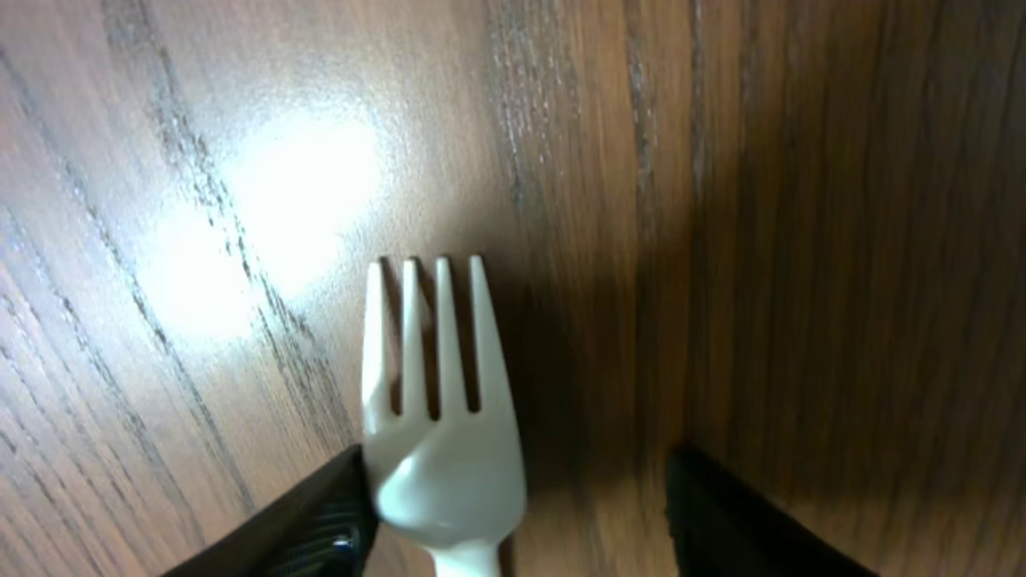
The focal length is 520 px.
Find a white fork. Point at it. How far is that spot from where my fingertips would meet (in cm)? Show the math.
Where the fingertips would meet: pixel (511, 473), depth ≈ 9.5 cm
White fork: pixel (443, 464), depth ≈ 8.3 cm
Forward = object depth - fingertip depth = 8.3 - 9.5 = -1.2 cm
Right of the fingertips ≈ -1.1 cm
Down from the fingertips ≈ -0.6 cm
Total distance = √(forward² + right² + down²) = √((-1.2)² + (-1.1)² + (-0.6)²) = 1.7 cm
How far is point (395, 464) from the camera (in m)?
0.083
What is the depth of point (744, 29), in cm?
6.8
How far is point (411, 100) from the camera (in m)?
0.072
